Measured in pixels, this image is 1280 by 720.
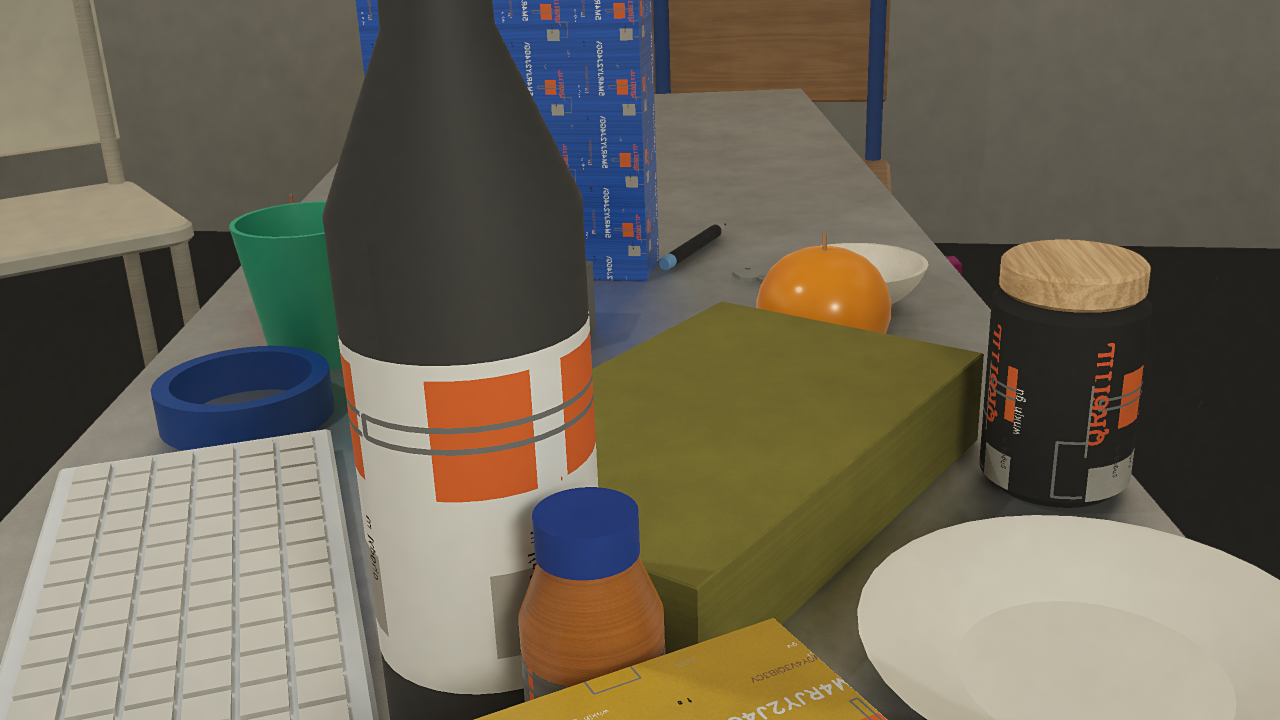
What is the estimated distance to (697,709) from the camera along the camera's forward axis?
12.43 inches

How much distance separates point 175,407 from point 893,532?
37.0 cm

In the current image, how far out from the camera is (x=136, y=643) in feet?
1.485

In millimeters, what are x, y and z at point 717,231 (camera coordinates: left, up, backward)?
(-61, 102, -971)

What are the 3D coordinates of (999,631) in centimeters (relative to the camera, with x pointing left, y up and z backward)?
(-13.6, -10.3, -46.3)

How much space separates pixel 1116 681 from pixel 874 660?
0.294 feet

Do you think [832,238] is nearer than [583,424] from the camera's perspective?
No

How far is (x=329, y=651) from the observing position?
44.4 cm

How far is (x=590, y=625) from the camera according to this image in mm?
338

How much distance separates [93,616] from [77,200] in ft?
6.126

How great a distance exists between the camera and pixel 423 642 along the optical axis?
1.240 ft

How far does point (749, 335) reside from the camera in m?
0.639

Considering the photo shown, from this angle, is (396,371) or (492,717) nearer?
(492,717)

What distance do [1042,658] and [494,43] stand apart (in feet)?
0.957

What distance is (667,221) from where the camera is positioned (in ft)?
3.379

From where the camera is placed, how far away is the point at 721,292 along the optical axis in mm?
854

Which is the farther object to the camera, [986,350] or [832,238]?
[832,238]
